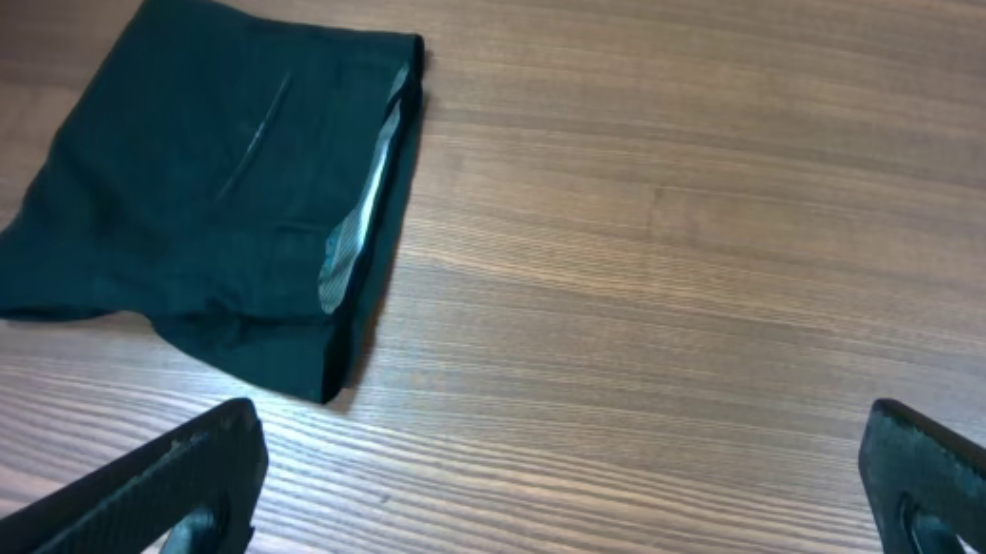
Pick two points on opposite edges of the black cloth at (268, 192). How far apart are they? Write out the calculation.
Physical span ≈ 26.6 cm
Edge pixels: (55, 138), (398, 226)
Span in the image = √((398 − 55)² + (226 − 138)²) = 354 px
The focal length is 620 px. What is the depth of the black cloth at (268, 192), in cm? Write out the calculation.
Depth = focal length × physical span ÷ span in the image = 620 × 26.6 ÷ 354 = 46.6 cm
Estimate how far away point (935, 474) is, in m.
0.077
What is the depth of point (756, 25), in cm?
61.0
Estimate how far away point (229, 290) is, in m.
0.404
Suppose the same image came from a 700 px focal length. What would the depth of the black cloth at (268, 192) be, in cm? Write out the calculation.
Depth = focal length × physical span ÷ span in the image = 700 × 26.6 ÷ 354 = 52.6 cm
